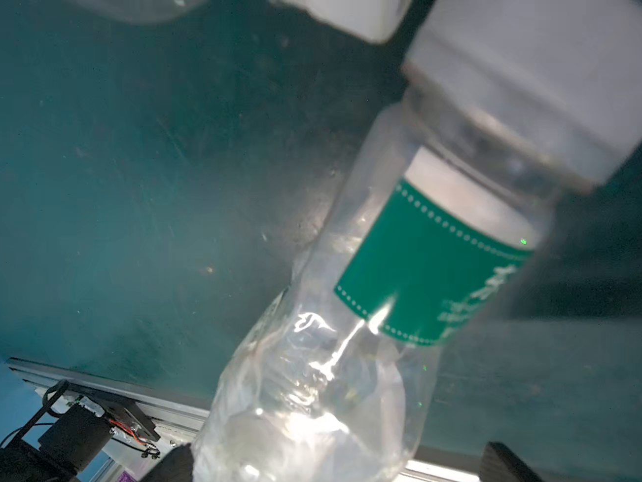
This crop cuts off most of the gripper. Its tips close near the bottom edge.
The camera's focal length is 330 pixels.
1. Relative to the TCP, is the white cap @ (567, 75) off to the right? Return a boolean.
True
